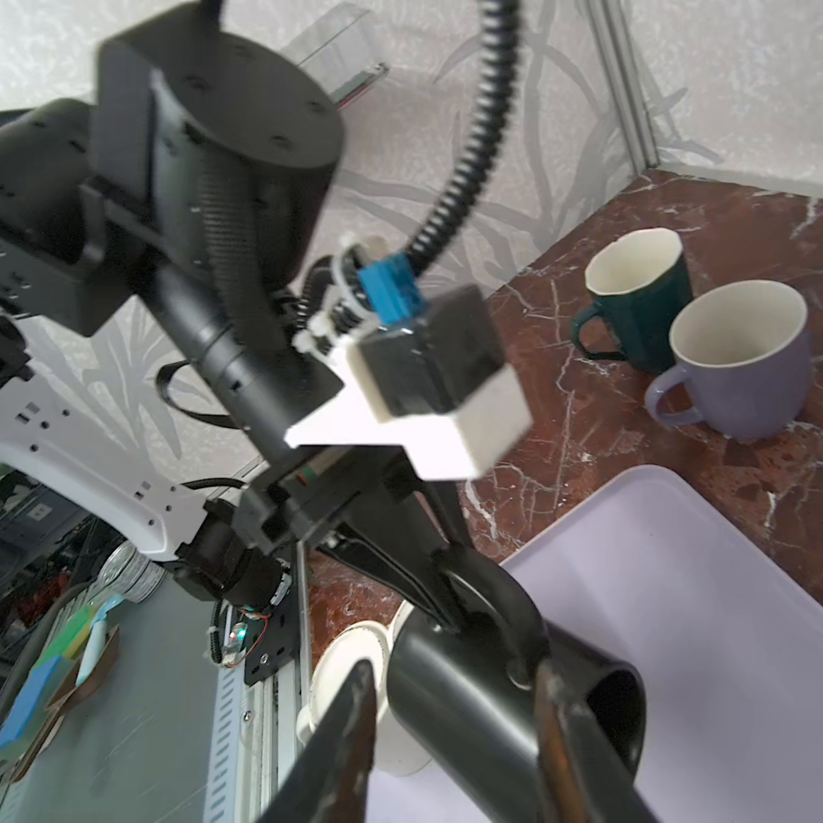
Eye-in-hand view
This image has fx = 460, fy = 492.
To separate the dark green faceted mug seen at (x=632, y=313) from the gripper, is it good advice to move the dark green faceted mug seen at (x=632, y=313) toward the camera image's left?
no
If the robot grabbed the wide lilac mug seen at (x=737, y=335) when it meant to grab the white mug seen at (x=367, y=638), did it err to the right or left?
right
In a left-right flipped copy of this picture, which side would the dark green faceted mug seen at (x=632, y=313) be on relative to the white mug seen at (x=367, y=638), left or right?
left
Which of the image's two halves, right or left, should you print if you want the wide lilac mug seen at (x=737, y=335) in the print?
right
Viewing this photo on a small screen that starts at the top and scrolls down, which of the white mug seen at (x=367, y=638) or the dark green faceted mug seen at (x=632, y=313) comes into view first?
the dark green faceted mug
